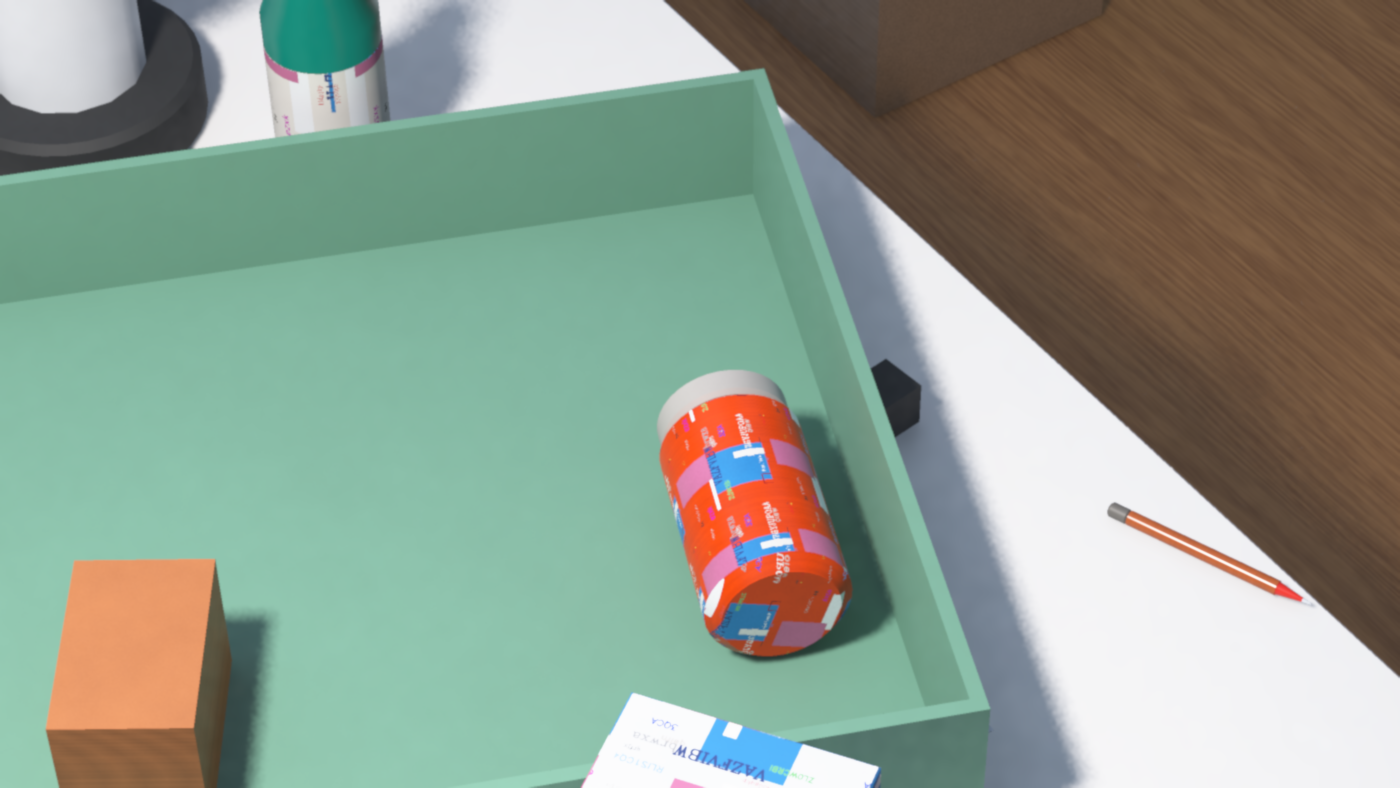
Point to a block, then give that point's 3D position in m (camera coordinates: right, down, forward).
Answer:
(140,676), at (-0.222, 0.112, 1.313)

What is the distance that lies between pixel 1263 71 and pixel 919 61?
0.933ft

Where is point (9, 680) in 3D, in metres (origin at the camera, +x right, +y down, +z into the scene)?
(-0.290, 0.121, 1.395)

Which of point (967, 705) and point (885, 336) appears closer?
point (967, 705)

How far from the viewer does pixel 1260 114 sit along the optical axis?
262.1cm

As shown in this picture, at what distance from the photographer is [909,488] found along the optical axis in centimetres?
137.1

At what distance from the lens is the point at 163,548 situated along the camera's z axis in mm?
1448

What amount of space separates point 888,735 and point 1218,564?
0.722 ft

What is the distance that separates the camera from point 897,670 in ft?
4.577

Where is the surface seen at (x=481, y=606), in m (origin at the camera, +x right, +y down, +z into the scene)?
(-0.094, 0.091, 1.422)

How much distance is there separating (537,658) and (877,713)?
14.6 cm

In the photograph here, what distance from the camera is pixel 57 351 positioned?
1.536 metres

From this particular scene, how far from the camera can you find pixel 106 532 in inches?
57.28

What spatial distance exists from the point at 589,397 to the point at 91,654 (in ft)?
0.948

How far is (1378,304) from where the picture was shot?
2.465 metres

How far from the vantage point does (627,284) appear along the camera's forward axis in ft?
5.135

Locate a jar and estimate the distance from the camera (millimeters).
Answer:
[751, 515], 1373 millimeters

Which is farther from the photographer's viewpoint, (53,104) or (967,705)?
(53,104)

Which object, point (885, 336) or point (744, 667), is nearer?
point (744, 667)
